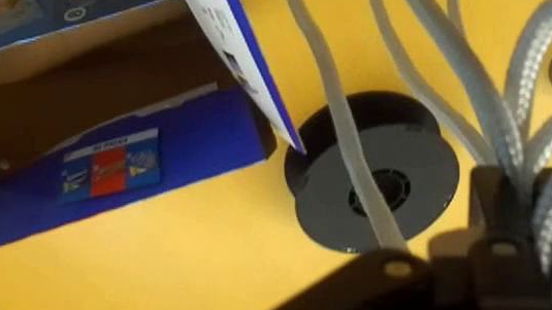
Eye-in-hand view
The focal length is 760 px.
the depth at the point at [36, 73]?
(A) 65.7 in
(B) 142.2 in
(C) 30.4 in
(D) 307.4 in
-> C
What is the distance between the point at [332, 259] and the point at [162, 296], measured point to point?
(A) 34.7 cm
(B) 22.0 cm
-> B
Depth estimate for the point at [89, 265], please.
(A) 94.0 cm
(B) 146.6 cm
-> A
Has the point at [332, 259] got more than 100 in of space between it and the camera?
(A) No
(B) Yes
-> A
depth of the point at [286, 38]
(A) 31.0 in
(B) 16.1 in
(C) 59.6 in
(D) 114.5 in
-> A
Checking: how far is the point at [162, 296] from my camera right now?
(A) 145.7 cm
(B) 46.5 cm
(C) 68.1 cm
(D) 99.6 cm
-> D
